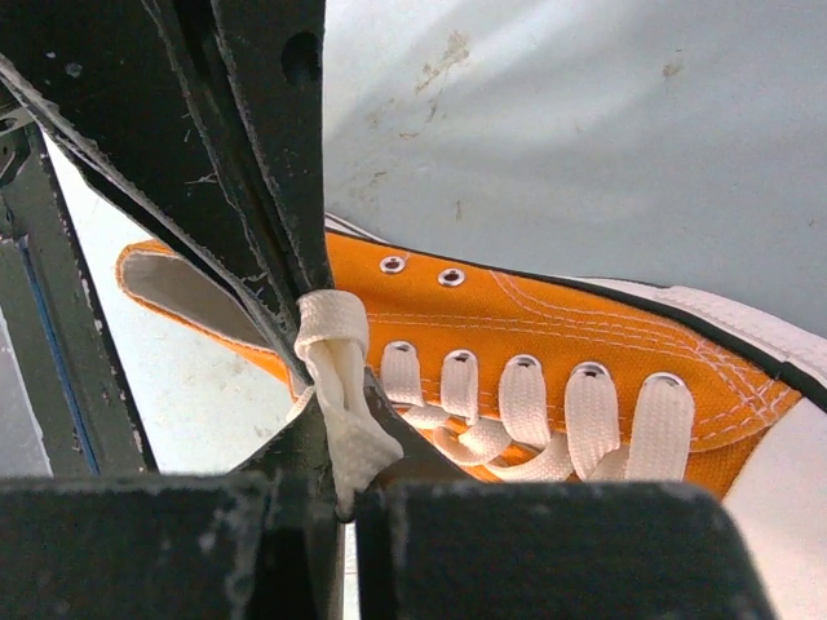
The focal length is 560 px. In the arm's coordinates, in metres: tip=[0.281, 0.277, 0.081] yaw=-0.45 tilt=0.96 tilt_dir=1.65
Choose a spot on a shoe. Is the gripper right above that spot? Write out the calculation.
Shoe: at (565, 377)
Spot straight below the gripper: (466, 340)
Gap right in the image ≈ 0.049 m
Gap up in the image ≈ 0.000 m
Image right, in the arm's axes = (cos(yaw), sin(yaw)) = (cos(-0.45), sin(-0.45)) = (0.900, -0.435)
Image up, in the arm's axes = (-sin(yaw), cos(yaw)) = (0.435, 0.900)
Move = gap right × image right + gap up × image up = 0.049 × (0.900, -0.435) + 0.000 × (0.435, 0.900) = (0.044, -0.021) m
New position = tip + move = (0.281, 0.277) + (0.044, -0.021) = (0.325, 0.256) m
Length of the move = √(0.044² + (-0.021)²) = 0.049 m
Lined up (within 0.02 m)? 0.049 ≥ 0.02, so no
